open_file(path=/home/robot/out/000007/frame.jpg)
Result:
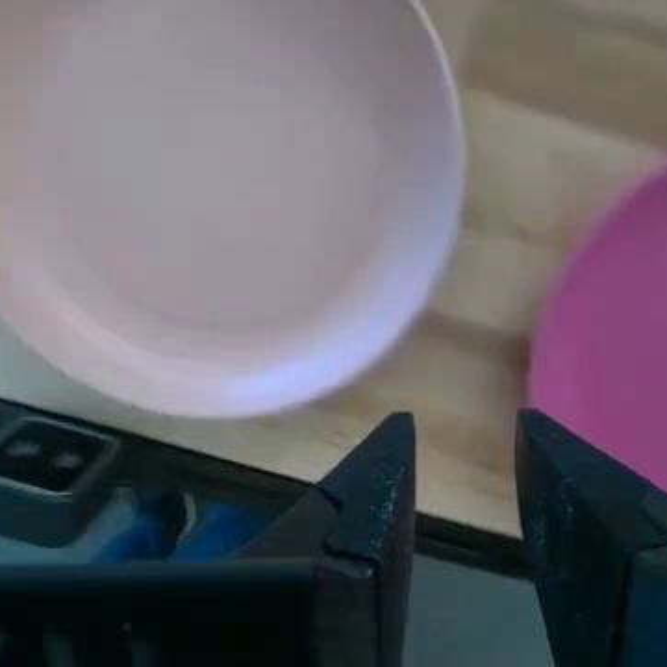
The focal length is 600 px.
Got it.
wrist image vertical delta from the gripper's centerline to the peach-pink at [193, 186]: 26 mm up
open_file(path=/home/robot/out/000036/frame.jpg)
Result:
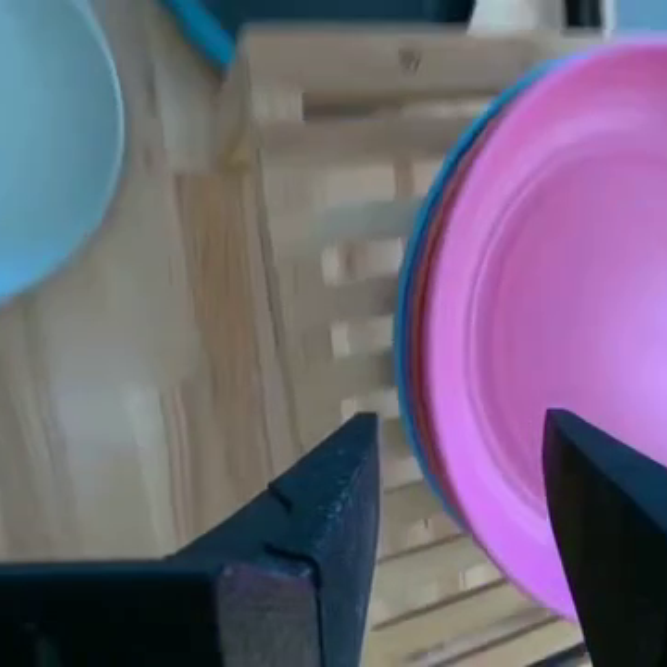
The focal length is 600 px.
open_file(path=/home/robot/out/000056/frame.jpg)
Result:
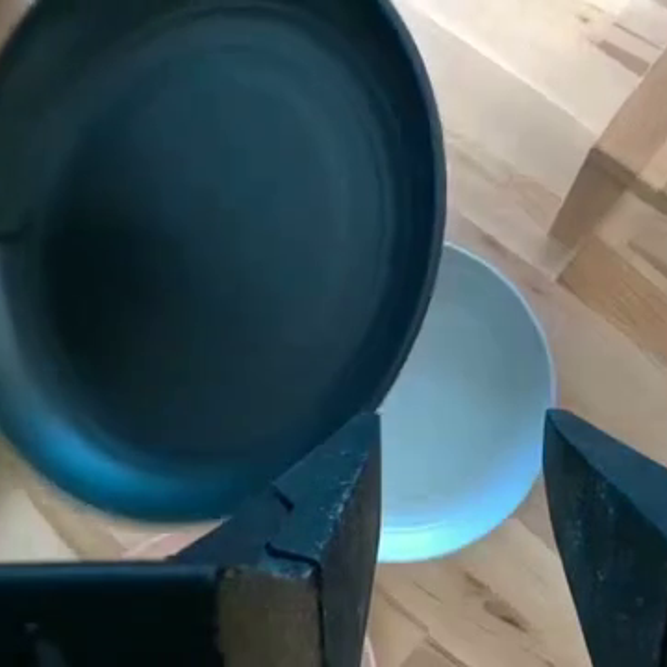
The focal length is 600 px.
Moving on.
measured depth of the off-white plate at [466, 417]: 378 mm
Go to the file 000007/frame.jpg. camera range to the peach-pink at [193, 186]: 246 mm
